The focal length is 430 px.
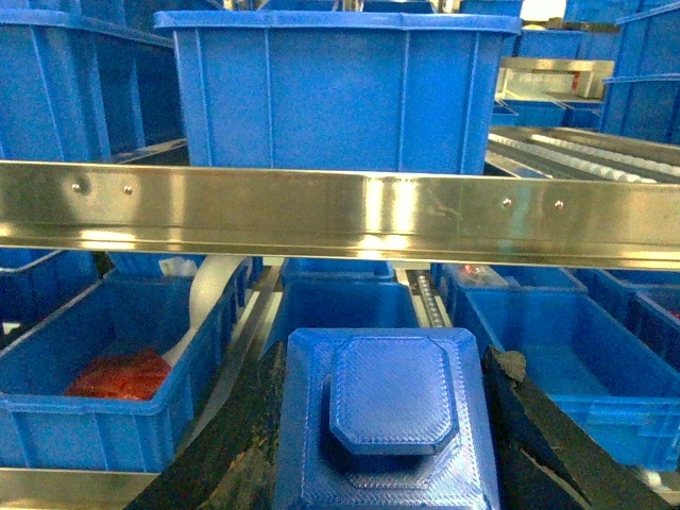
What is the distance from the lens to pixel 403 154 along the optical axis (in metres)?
0.45

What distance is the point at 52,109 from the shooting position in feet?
1.43

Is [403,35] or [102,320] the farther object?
[102,320]

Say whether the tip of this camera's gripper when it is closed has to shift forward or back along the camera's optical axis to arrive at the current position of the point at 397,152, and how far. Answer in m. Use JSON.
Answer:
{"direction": "forward", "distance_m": 0.349}

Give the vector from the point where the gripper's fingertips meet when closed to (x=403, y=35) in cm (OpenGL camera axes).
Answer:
(4.2, 24.1, -30.3)

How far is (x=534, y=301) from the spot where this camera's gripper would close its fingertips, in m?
1.15

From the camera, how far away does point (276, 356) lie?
0.09m

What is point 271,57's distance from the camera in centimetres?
41.4

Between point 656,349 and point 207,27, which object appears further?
point 656,349

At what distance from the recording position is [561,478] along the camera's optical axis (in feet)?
0.22

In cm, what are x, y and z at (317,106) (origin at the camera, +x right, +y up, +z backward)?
(-3.3, 16.2, -43.4)

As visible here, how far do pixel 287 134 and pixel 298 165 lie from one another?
0.03 m

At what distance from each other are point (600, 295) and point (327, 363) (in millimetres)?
1416

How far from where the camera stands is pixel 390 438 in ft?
0.22

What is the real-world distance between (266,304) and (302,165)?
0.94 meters

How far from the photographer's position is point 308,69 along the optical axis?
1.373 feet

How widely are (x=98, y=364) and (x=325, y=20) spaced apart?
3.151 ft

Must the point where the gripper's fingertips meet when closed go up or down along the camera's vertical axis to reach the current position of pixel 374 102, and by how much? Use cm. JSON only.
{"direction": "up", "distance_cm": 18.8}

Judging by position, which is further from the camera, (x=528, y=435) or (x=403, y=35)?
(x=403, y=35)

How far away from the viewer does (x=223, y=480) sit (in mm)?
63

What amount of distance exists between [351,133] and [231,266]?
0.72 metres

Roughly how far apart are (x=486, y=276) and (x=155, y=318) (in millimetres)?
979

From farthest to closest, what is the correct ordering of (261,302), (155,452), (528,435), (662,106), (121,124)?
1. (261,302)
2. (662,106)
3. (155,452)
4. (121,124)
5. (528,435)

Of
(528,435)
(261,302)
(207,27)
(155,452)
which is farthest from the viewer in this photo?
(261,302)

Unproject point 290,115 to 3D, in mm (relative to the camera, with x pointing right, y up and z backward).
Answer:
(-60, 155, -438)

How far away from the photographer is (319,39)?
1.333ft

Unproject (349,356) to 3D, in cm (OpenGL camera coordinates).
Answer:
(0.0, -1.7, -8.0)
